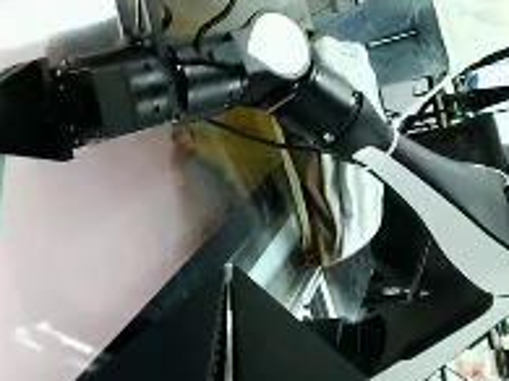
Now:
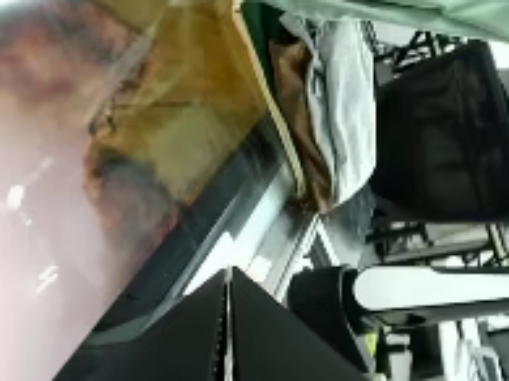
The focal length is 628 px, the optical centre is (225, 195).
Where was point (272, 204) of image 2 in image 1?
[278, 254]
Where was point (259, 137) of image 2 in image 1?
[271, 186]
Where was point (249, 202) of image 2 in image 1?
[255, 250]
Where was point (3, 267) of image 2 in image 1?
[28, 283]
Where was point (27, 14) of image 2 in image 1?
[72, 50]
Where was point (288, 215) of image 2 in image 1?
[292, 265]
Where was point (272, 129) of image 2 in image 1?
[285, 180]
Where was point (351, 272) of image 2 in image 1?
[349, 325]
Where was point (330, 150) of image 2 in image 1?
[338, 205]
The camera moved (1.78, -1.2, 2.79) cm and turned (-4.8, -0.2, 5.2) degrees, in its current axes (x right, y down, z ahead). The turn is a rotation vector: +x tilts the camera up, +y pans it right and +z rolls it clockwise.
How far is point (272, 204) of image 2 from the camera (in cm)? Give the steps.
Same point in image 1: (278, 254)
Lens distortion: small
Without the rotation = (278, 254) rotated by (4.8, 0.2, -5.2) degrees = (283, 196)
Shift in x = 283 - 272 = 11 px
Pixels from centre = 283 - 225 = 58 px
Depth = (focal length * move right - pixels from centre * move ahead) / shift = (628 * 1.78 - 58 * 2.79) / 11 = (1117.84 - 161.82) / 11 = 956.02 / 11 = 86.9 cm
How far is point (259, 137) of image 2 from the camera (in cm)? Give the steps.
Same point in image 1: (271, 186)
Lens distortion: small
Without the rotation = (271, 186) rotated by (4.8, 0.2, -5.2) degrees = (270, 129)
Shift in x = 270 - 259 = 11 px
Pixels from centre = 270 - 225 = 45 px
Depth = (focal length * move right - pixels from centre * move ahead) / shift = (628 * 1.78 - 45 * 2.79) / 11 = (1117.84 - 125.55) / 11 = 992.29 / 11 = 90.2 cm
